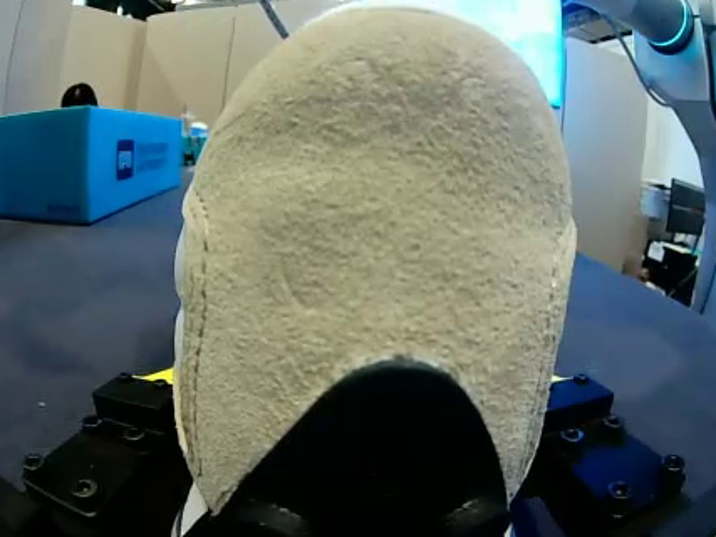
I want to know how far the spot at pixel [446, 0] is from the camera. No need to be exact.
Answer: 137 centimeters
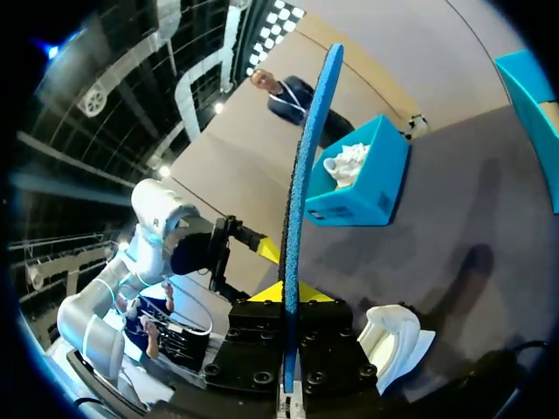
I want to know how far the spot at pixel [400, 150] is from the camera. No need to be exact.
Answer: 45 centimeters
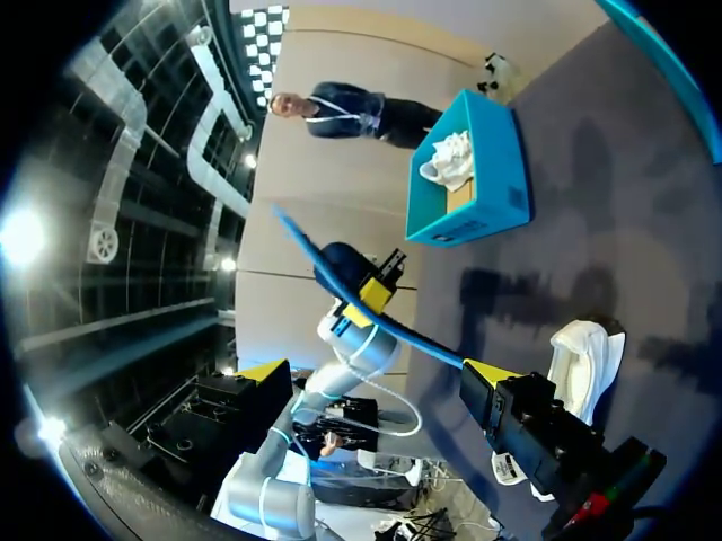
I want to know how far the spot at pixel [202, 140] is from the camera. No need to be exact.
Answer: 315 centimeters
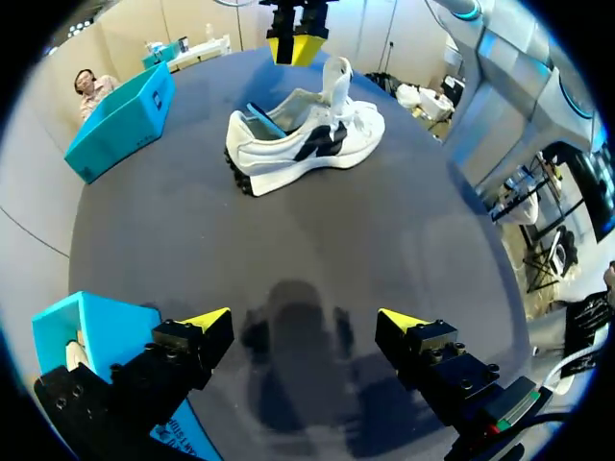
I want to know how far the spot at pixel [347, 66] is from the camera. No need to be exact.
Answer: 19 centimeters
